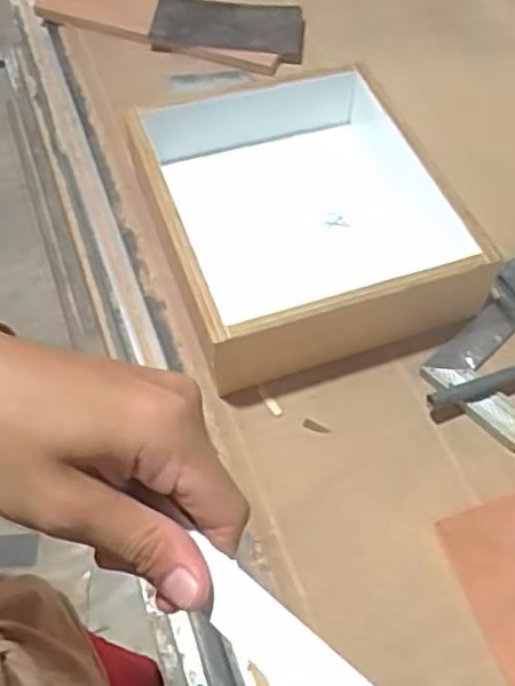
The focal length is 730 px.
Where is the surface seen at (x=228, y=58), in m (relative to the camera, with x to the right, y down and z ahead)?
(-0.047, -0.462, 1.168)

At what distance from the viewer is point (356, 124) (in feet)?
3.329

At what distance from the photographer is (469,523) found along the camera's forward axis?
74.8cm

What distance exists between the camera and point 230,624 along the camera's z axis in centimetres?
27.5

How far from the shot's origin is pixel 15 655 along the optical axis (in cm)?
43.7

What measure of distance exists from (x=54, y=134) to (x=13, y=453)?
1030mm

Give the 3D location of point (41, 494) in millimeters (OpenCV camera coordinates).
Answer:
(-77, 54, 269)

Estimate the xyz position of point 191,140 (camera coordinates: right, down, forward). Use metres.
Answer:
(-0.094, -0.292, 1.039)

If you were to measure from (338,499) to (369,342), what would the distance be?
0.627ft

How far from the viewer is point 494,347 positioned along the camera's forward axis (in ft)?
2.882

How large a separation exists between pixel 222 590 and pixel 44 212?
0.989 m

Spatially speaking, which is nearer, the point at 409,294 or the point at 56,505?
the point at 56,505

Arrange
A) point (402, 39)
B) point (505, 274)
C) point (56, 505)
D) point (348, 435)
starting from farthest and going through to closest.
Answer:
point (402, 39) → point (505, 274) → point (348, 435) → point (56, 505)

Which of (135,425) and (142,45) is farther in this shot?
(142,45)

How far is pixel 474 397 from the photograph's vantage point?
825 millimetres

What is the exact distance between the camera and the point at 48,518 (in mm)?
271

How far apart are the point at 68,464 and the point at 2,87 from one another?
224.4cm

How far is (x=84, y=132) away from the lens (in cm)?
112.6

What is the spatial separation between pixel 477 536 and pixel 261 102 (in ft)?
2.067

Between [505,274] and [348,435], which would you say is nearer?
[348,435]

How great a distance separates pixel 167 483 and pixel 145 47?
3.569 ft

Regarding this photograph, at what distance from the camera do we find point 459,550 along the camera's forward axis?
2.433ft

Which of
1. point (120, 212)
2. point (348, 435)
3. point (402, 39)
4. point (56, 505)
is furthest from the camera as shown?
point (402, 39)
